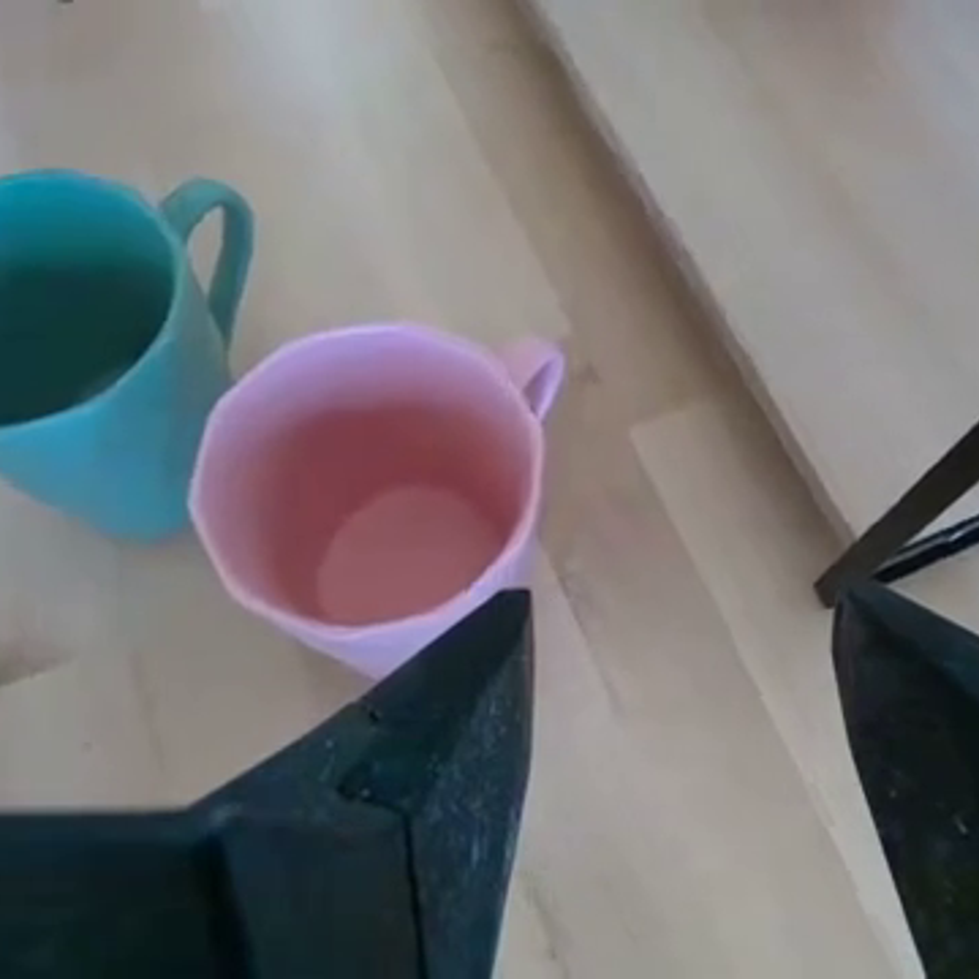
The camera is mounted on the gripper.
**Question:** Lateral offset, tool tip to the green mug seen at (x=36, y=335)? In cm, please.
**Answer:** I'd say 20.0 centimetres left.

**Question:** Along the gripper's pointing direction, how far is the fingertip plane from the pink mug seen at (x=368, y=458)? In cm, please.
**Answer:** Close to 18.4 centimetres.

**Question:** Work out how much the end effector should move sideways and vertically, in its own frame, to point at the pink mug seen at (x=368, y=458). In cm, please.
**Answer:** The gripper should go 8.8 centimetres left and 3.7 centimetres down.

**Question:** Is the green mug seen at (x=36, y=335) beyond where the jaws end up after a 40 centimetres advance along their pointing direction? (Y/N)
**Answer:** N

